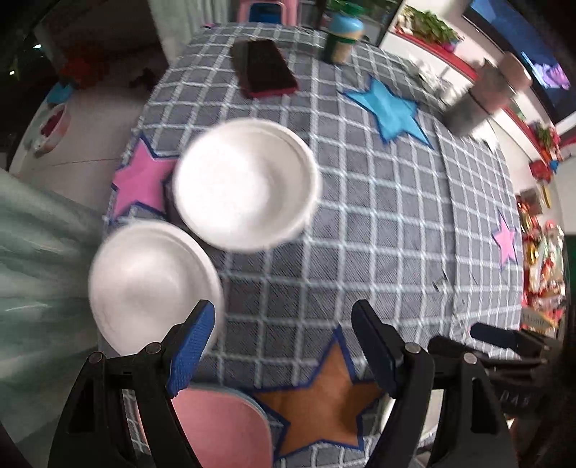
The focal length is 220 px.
[INFO] checked tablecloth visible: yep
[INFO] the spot at pixel [207, 304] distance from lens (inches): 3.9
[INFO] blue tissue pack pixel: not in this picture
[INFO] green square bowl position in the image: not in frame
[INFO] larger bowl (x, y): [247, 185]
[INFO] the spot at pixel [462, 229] z distance from camera (inches): 10.5
